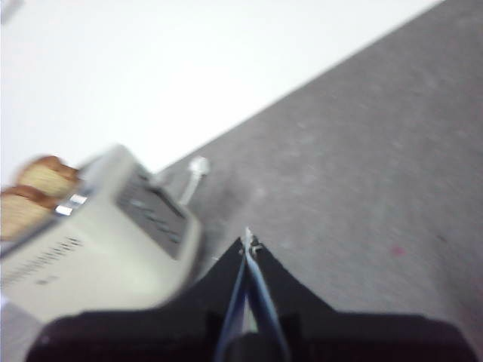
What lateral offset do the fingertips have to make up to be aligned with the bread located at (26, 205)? I'd say 251 mm to the left.
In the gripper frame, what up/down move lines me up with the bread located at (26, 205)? Go 95 mm down.
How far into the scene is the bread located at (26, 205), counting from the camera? Around 389 mm.
